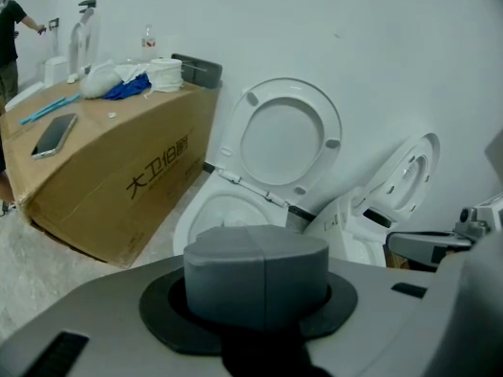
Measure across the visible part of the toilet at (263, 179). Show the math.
Actual size ≈ 35.3 cm
Endpoints: (216, 156), (302, 198)
Apparent size = √((302 − 216)² + (198 − 156)²) = 96 px
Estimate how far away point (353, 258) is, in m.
0.531
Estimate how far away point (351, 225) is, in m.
0.609
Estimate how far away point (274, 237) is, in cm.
9.0
